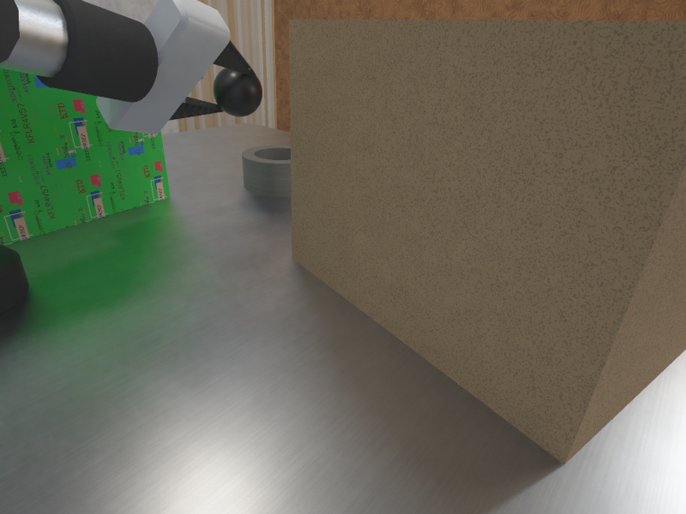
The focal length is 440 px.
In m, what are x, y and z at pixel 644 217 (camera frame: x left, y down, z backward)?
(-0.127, -0.017, -0.183)

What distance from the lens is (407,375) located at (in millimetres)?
305

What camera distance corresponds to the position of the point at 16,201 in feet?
1.48

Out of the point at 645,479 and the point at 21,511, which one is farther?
the point at 645,479

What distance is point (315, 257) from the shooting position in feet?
1.37

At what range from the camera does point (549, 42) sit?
0.20 meters

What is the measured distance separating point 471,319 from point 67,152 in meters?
0.46

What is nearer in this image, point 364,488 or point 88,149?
point 364,488

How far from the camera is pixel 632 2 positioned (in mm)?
649

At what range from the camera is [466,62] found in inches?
9.21

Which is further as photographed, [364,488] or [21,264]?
[21,264]

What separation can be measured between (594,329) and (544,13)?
70.7 centimetres

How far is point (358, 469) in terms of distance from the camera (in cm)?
23.7

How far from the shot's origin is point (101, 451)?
241 mm

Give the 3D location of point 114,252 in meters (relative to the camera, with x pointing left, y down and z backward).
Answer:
(0.237, -0.005, -0.452)

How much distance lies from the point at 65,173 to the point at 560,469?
0.53 m

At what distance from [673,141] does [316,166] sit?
25.9cm
